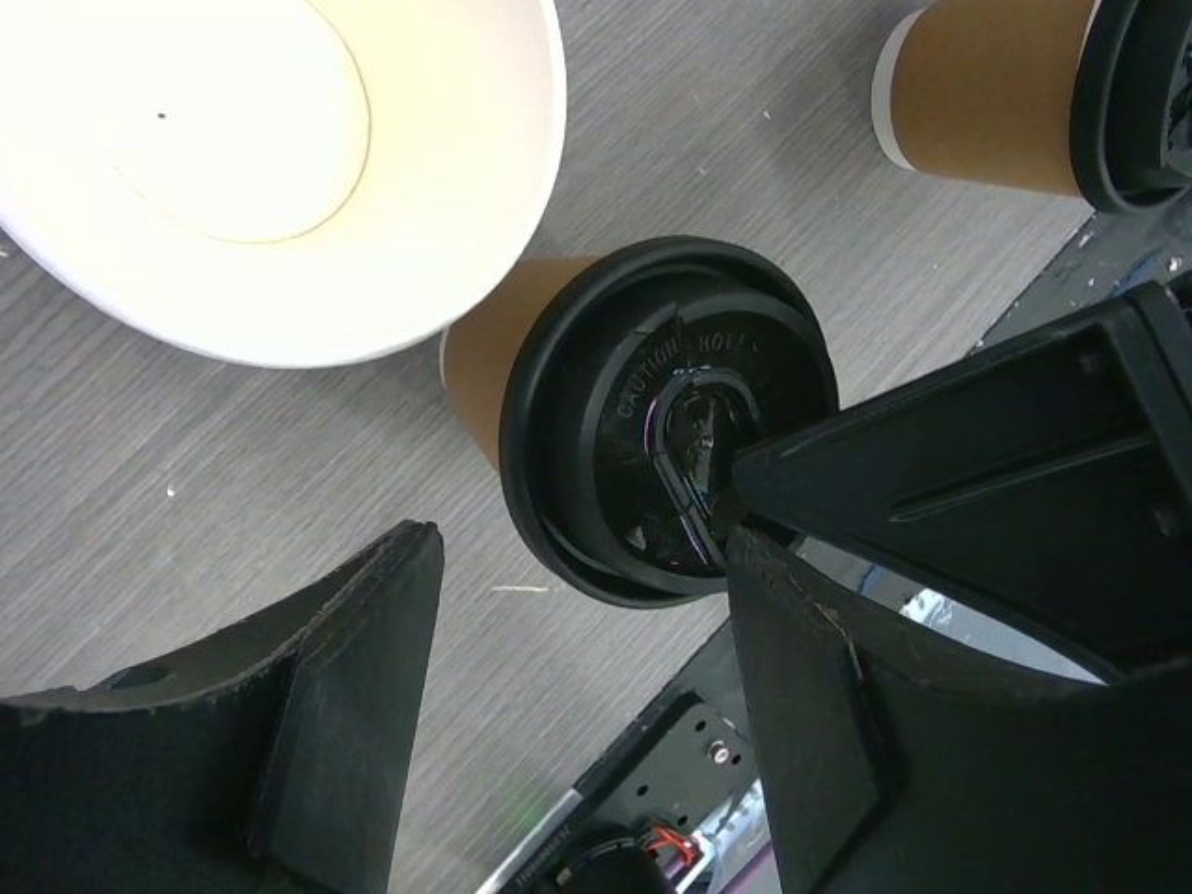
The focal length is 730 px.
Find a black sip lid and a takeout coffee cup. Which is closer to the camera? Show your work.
Black sip lid: pixel (680, 352), depth: about 15.2 cm
Takeout coffee cup: pixel (1056, 97), depth: about 21.5 cm
Depths: 15.2 < 21.5
Answer: black sip lid
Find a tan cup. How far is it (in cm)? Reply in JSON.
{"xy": [975, 82], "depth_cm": 24.0}
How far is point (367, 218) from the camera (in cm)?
17.6
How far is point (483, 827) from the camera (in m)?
0.313
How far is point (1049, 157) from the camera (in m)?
0.227
